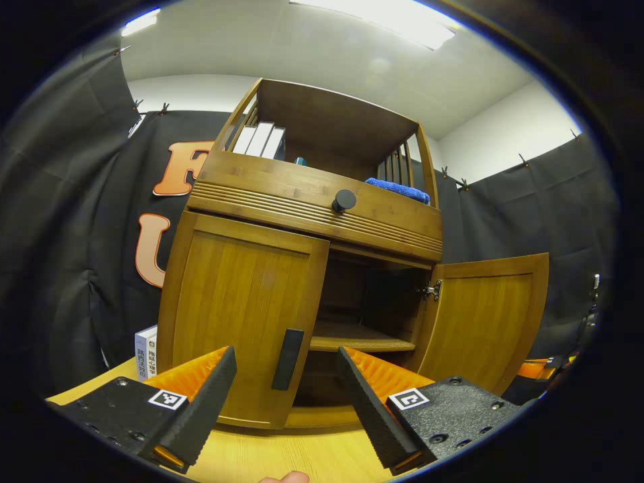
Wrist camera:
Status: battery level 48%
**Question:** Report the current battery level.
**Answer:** The battery level is 48%.

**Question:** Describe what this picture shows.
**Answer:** A two-fingered gripper faces a wooden cabinet with its right door open and its left door almost closed, in a space lined with black curtains.

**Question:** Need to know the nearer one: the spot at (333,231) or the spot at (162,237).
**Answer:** The spot at (333,231) is closer.

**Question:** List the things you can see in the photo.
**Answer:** There is a wooden cabinet, a folded blue cloth, some white upright items on a shelf, orange letters, black curtains, ceiling lights and a pair of gripper fingers.

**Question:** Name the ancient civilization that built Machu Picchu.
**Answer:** Machu Picchu was built by the Inca.

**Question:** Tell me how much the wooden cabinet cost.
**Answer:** I can't tell what the cabinet cost from a photo.

